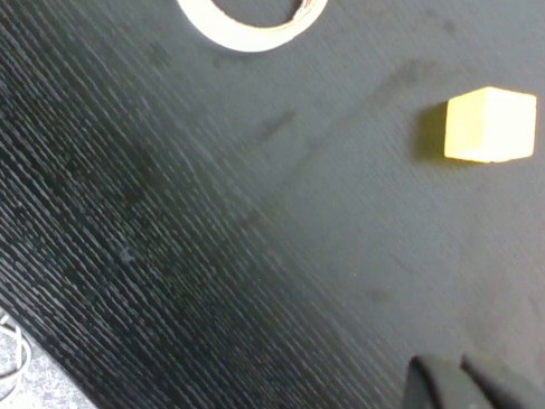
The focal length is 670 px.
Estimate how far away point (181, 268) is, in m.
0.382
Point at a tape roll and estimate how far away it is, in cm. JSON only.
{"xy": [225, 30], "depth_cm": 38.4}
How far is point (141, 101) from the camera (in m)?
0.378
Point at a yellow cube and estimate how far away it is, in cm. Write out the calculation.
Pixel: (491, 120)
Edges: (488, 162), (493, 87)
Span in pixels = sqrt((493 - 488)**2 + (162 - 87)**2) = 75 px
True span ~ 4.7 cm
Distance from the camera = focal length * true span / span in pixels = 670 * 4.7 / 75 = 42.0 cm
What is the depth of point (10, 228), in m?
0.352
